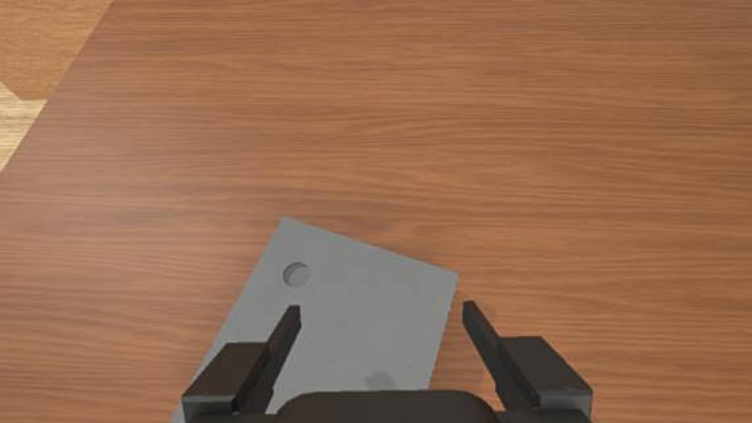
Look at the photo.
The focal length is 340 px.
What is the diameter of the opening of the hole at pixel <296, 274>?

1.7 cm.

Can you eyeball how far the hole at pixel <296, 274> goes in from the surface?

0.3 cm.

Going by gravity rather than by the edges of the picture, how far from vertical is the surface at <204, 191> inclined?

90°.

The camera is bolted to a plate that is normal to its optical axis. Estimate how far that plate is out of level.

31°.

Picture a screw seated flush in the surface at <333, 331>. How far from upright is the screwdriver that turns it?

0°.

